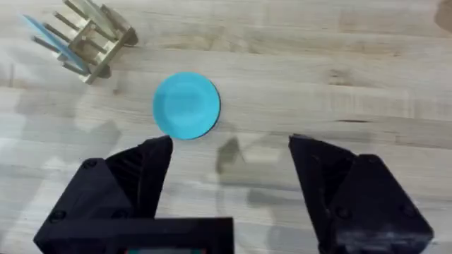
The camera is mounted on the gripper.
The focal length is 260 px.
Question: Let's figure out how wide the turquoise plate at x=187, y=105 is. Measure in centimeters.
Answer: 11.5

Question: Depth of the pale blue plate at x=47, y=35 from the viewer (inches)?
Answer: 13.5

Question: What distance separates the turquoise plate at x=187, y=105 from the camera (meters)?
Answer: 0.436

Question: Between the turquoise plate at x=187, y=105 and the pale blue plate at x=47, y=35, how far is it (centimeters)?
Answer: 21.3

